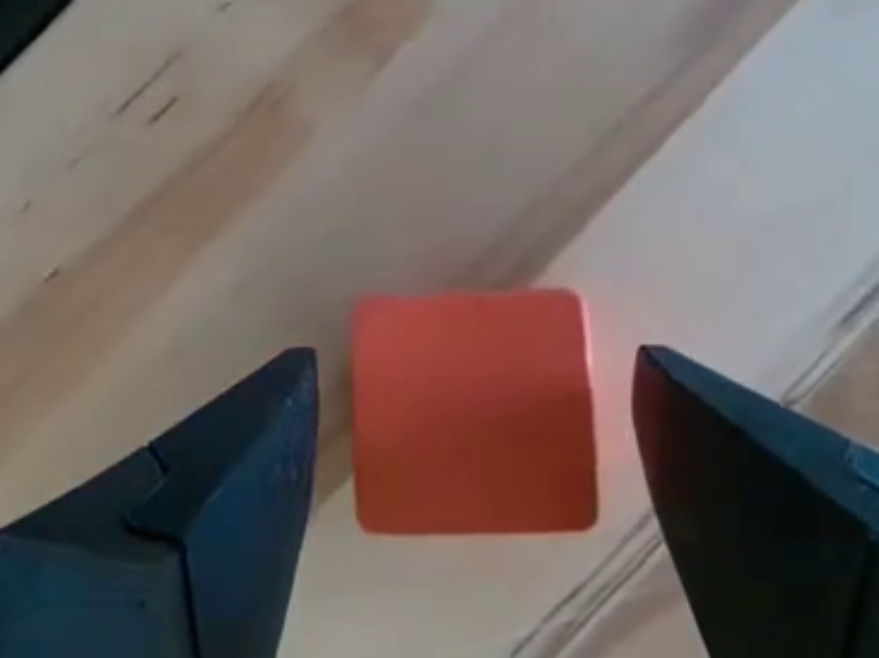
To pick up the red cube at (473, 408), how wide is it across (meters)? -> Approximately 0.031 m.
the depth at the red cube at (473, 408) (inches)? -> Approximately 3.9 in.
